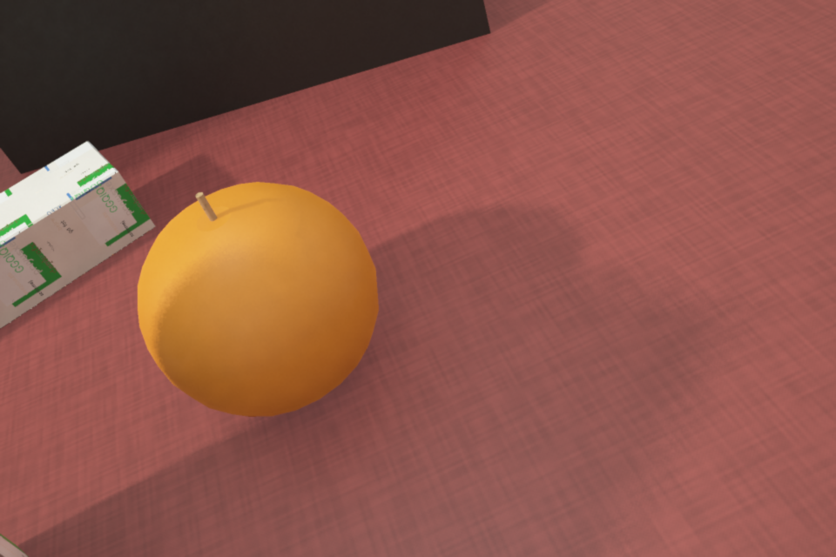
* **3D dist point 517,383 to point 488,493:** 4.3 centimetres
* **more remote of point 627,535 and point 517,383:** point 517,383
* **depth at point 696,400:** 24.4 centimetres
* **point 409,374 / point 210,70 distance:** 25.1 centimetres
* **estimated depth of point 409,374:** 28.3 centimetres
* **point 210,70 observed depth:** 44.2 centimetres
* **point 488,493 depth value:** 24.1 centimetres
